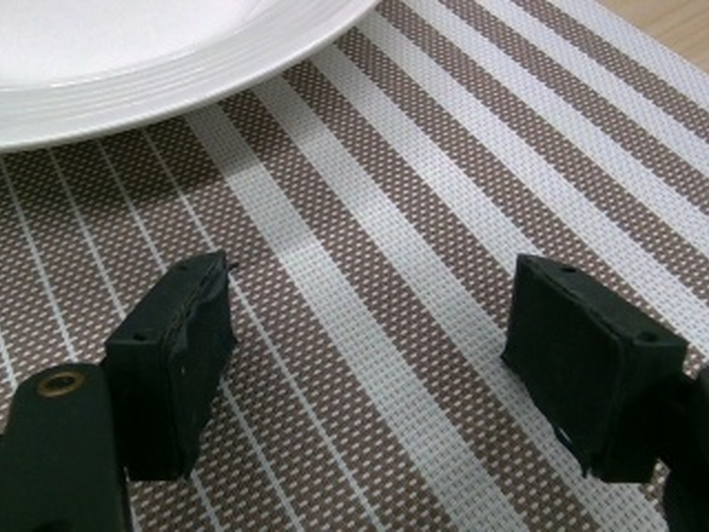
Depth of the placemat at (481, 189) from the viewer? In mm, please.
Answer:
Close to 131 mm.
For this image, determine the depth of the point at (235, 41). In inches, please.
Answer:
5.0 in.
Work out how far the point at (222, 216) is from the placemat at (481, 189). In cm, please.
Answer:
That's roughly 6.9 cm.
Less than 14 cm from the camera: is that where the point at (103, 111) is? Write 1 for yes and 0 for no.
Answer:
1
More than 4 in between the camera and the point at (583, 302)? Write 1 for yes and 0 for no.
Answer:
0
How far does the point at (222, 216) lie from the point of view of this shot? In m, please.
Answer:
It's roughly 0.123 m from the lens.
